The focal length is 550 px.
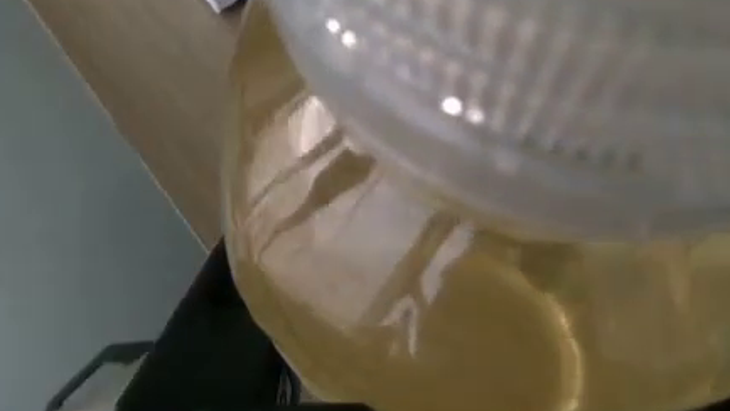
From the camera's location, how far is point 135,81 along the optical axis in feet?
1.590

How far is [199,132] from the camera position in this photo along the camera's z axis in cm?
45.8

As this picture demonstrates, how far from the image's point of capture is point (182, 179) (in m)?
0.440

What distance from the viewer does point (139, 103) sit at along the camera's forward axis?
47.4 cm

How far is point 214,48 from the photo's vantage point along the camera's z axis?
0.491 metres

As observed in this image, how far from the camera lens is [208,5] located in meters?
0.512

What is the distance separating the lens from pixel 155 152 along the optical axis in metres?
0.453

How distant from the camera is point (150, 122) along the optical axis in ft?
1.530

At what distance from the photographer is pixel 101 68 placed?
494 mm
